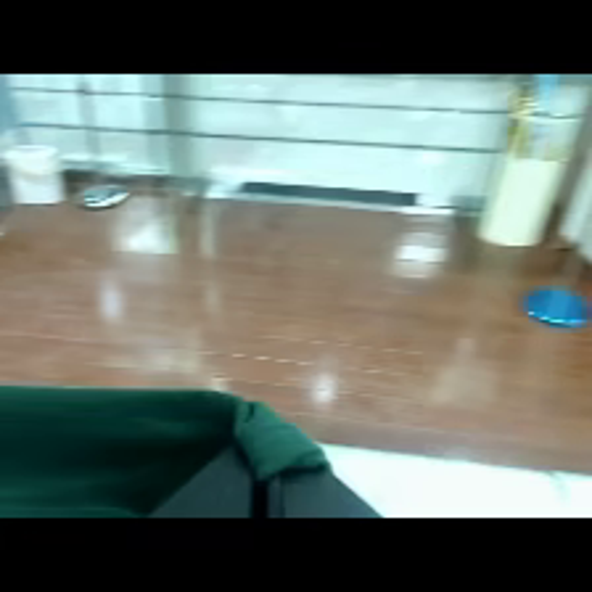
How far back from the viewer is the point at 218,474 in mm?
155

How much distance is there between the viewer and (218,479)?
15.1 cm

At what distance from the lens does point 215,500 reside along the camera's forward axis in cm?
13.8

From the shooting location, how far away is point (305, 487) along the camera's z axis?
14.7 centimetres

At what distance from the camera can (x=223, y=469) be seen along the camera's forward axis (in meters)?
0.159
